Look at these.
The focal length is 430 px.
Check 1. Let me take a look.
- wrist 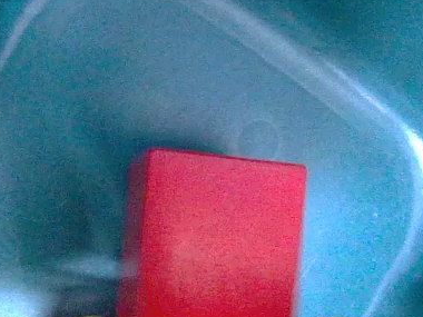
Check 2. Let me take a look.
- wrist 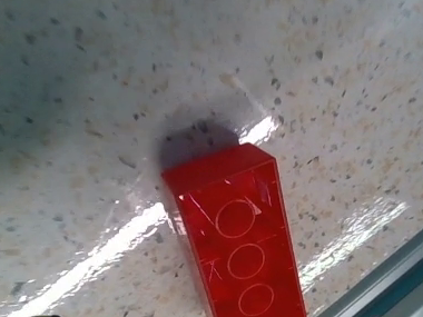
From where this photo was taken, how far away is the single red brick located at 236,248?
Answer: 13.2 cm
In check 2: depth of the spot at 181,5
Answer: 12.8 cm
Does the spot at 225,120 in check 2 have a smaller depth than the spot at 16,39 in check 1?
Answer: no
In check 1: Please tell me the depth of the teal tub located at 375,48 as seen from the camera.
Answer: 10.9 cm
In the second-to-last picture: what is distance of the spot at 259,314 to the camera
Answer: 8.7 cm
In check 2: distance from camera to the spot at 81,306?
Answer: 14.6 cm
